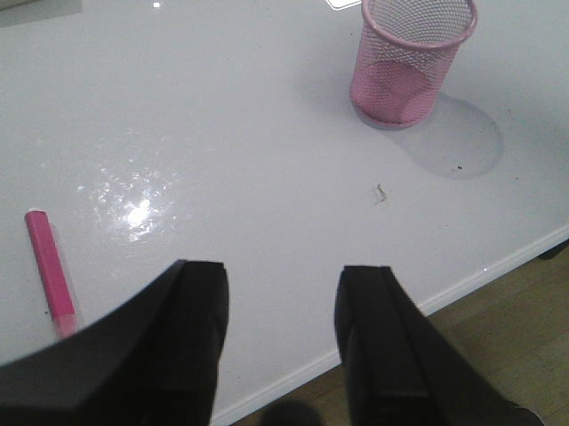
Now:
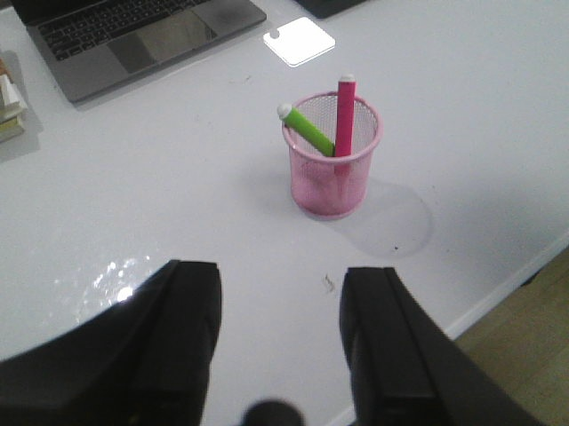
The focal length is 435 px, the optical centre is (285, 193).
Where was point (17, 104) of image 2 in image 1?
out of view
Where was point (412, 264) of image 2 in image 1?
[475, 187]
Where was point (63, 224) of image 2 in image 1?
[99, 90]
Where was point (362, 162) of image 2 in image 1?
[443, 60]
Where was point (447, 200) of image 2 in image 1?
[523, 127]
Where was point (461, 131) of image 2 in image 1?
[549, 58]
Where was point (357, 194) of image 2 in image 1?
[427, 103]
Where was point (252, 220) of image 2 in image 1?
[303, 117]
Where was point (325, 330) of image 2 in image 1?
[370, 239]
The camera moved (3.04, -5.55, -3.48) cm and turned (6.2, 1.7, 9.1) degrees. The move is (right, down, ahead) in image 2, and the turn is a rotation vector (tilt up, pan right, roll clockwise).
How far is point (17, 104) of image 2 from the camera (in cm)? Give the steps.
In image 1: out of view, so can't triangulate
Depth by eye ≈ 52.2 cm
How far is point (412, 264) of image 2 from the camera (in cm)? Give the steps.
In image 1: (475, 187)
Lens distortion: small
Corrected for the turn = (475, 187) rotated by (-6.2, -1.7, -9.1) degrees = (460, 205)
Parallax in y = 205 − 264 = -59 px
Pixels from centre = 205 − 193 = 12 px
Depth = (focal length × move down − pixels from centre × move ahead) / parallax = (435 × (-5.55) − 12 × (-3.48)) / (-59) = (-2414.25 − (-41.76)) / (-59) = -2372.49 / (-59) = 40.2 cm
